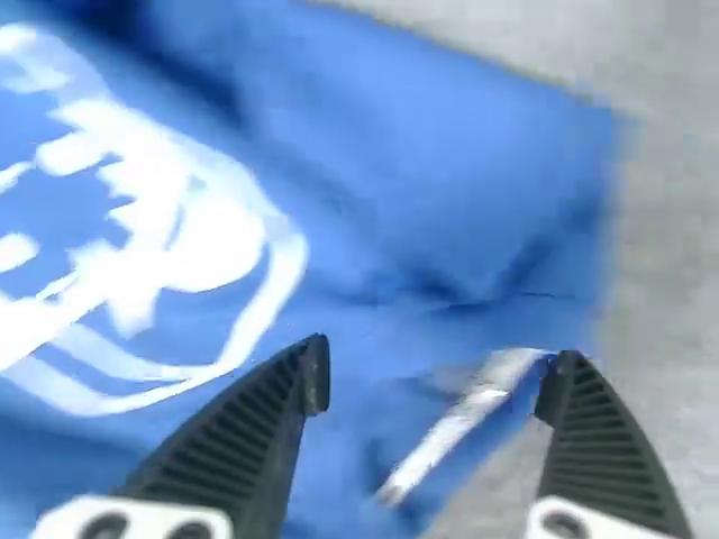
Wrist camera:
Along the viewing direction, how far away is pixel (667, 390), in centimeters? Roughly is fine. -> about 21 centimeters
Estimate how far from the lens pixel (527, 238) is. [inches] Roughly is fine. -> about 7 inches
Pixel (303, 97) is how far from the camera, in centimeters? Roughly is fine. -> about 18 centimeters
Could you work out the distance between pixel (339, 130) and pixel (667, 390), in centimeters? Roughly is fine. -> about 17 centimeters
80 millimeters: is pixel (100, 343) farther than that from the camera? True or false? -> true
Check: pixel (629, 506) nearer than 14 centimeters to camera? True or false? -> true
